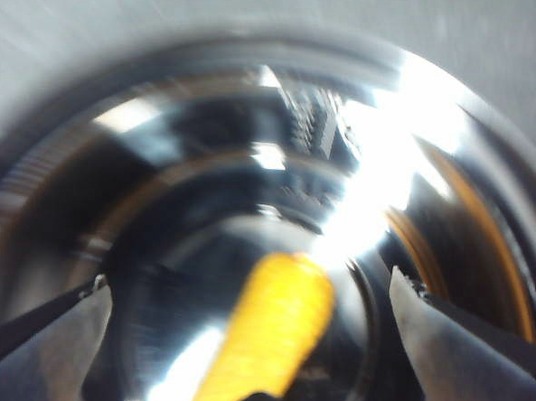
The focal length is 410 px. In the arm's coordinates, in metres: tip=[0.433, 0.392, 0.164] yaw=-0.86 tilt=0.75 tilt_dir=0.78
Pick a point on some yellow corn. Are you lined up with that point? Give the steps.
Yellow corn: pixel (269, 347)
Where the gripper would land if lowered vertically: (259, 308)
Gap right in the picture ≈ 0.004 m
Gap up in the picture ≈ -0.015 m
Picture right, in the arm's axes = (cos(yaw), sin(yaw)) = (cos(-0.86), sin(-0.86)) = (0.652, -0.758)
Picture up, in the arm's axes = (-sin(yaw), cos(yaw)) = (0.758, 0.652)
Move = gap right × picture right + gap up × picture up = 0.004 × (0.652, -0.758) + (-0.015) × (0.758, 0.652) = (-0.009, -0.013) m
Target = tip + move = (0.433, 0.392) + (-0.009, -0.013) = (0.424, 0.379) m
Length of the move = √((-0.009)² + (-0.013)²) = 0.016 m
Lined up (within 0.02 m)? 0.016 < 0.02, so yes
